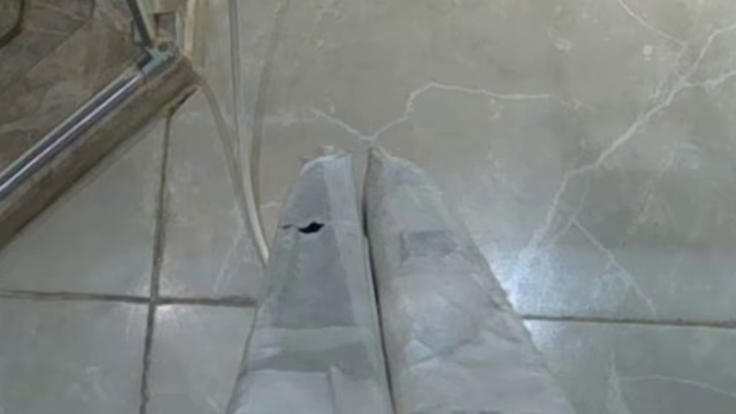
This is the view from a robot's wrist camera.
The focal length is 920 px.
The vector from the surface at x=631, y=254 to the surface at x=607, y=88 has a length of 12.9 centimeters.
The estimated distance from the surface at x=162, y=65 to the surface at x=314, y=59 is 12.0 centimeters.
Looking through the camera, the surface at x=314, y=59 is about 70.3 centimeters away.
